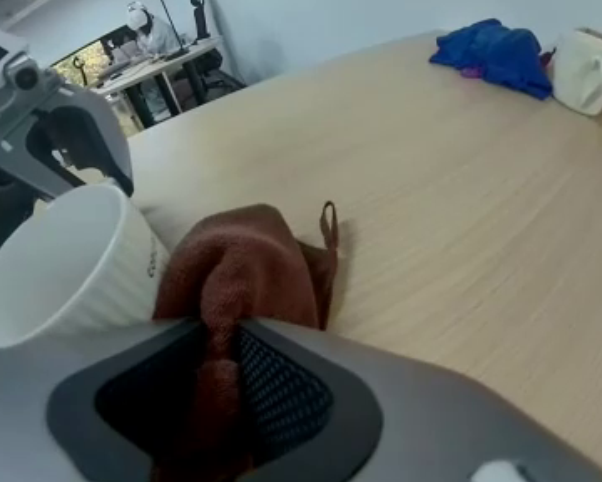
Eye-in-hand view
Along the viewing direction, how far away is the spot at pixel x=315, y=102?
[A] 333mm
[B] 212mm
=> A
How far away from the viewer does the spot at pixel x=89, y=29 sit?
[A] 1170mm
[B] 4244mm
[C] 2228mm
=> C
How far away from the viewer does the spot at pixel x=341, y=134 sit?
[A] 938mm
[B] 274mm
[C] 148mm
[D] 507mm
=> B
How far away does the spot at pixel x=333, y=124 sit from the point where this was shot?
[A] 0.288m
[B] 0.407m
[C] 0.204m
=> A
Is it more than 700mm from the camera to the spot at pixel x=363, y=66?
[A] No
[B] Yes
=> A
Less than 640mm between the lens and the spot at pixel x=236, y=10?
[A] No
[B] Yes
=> A
